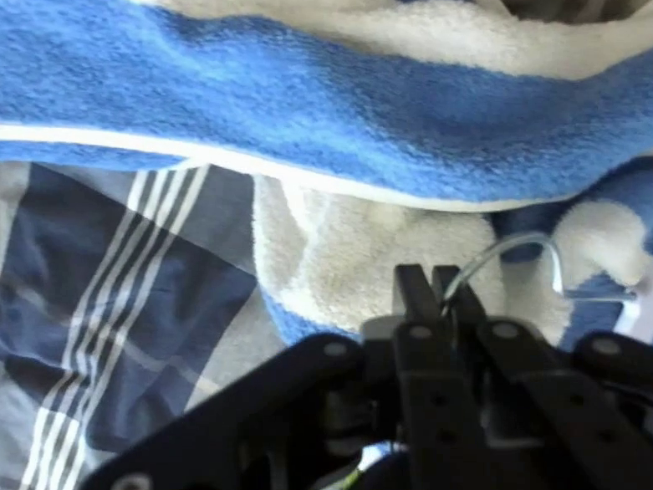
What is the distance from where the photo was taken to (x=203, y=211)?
1.136 feet

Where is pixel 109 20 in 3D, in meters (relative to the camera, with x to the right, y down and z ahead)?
(-0.091, -0.094, 0.255)

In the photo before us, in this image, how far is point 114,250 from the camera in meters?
0.358

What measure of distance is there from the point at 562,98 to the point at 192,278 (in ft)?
0.709

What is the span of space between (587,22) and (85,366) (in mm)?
337

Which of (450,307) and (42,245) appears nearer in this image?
(450,307)

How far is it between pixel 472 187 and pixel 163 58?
141 millimetres

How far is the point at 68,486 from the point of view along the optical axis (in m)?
0.418

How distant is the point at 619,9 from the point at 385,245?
151 mm

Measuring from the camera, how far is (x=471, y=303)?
5.66 inches

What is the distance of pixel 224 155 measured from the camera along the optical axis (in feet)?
0.901

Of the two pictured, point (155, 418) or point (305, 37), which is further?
point (155, 418)

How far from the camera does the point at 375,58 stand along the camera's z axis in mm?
246

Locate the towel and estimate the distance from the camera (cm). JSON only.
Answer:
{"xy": [182, 70], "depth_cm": 26.1}

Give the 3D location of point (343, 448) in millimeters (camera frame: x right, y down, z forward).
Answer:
(3, 41, 124)

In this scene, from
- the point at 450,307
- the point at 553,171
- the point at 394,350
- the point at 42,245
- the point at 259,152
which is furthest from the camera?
the point at 42,245

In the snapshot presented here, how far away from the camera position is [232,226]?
0.345 m

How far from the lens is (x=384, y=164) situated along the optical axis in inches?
9.97
